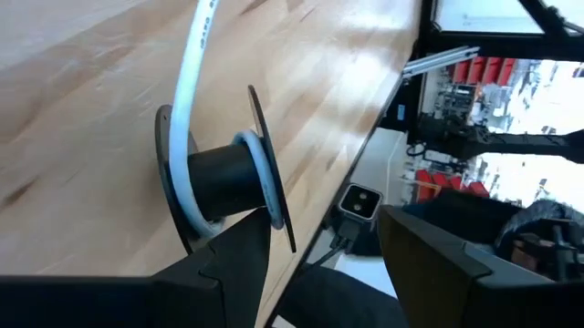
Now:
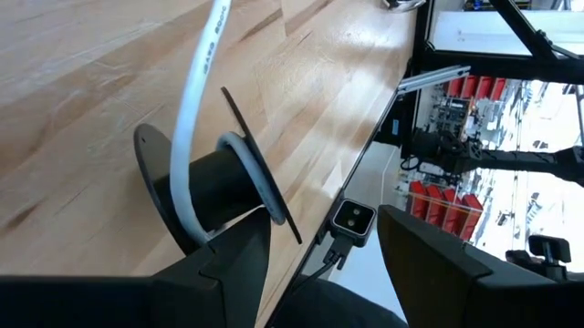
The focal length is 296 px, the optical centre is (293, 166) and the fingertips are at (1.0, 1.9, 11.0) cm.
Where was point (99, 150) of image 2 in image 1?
[97, 126]
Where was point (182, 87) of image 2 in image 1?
[180, 62]
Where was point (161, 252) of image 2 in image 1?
[165, 236]
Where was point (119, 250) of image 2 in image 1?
[121, 231]
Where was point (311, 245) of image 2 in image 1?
[317, 231]
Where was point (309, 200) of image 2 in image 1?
[314, 186]
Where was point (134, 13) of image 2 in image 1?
out of view
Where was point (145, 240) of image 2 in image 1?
[149, 223]
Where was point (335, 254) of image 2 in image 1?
[342, 239]
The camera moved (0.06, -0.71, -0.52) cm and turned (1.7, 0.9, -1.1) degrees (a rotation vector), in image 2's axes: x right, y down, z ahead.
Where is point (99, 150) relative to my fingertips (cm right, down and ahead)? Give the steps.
Same point in image 1: (97, 126)
Lens distortion: small
Corrected for the turn = (97, 126) rotated by (-1.7, -0.9, 1.1) degrees = (92, 131)
Parallax in y = 131 - 150 = -19 px
Pixels from centre = 131 - 166 = -35 px
Depth = (focal length · move down - pixels from centre · move ahead) / parallax = (296 · (-0.71) - (-35) · (-0.52)) / (-19) = (-210.16 - 18.2) / (-19) = -228.36 / (-19) = 12.0 cm
Right of the camera = (x - centre x) · depth / focal length = (99 - 293) · 12.0 / 296 = -7.9 cm
Down from the camera = (y - centre y) · depth / focal length = (150 - 166) · 12.0 / 296 = -0.6 cm
From the fingertips = (right, down, depth) - fingertips = (-7.9, -0.6, 12.0) - (1.0, 1.9, 11.0) = (-8.9, -2.5, 1.0) cm
Between the fingers? no
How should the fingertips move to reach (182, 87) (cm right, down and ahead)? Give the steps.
Same point in image 1: (180, 62)
Lens distortion: small
Corrected for the turn = (180, 62) rotated by (-1.7, -0.9, 1.1) degrees = (178, 69)
Parallax in y = 69 - 87 = -18 px
Pixels from centre = 69 - 166 = -97 px
Depth = (focal length · move down - pixels from centre · move ahead) / parallax = (296 · (-0.71) - (-97) · (-0.52)) / (-18) = (-210.16 - 50.44) / (-18) = -260.6 / (-18) = 14.5 cm
Right of the camera = (x - centre x) · depth / focal length = (182 - 293) · 14.5 / 296 = -5.4 cm
Down from the camera = (y - centre y) · depth / focal length = (87 - 166) · 14.5 / 296 = -3.9 cm
From the fingertips = (right, down, depth) - fingertips = (-5.4, -3.9, 14.5) - (1.0, 1.9, 11.0) = (-6.4, -5.8, 3.5) cm
Between the fingers? no
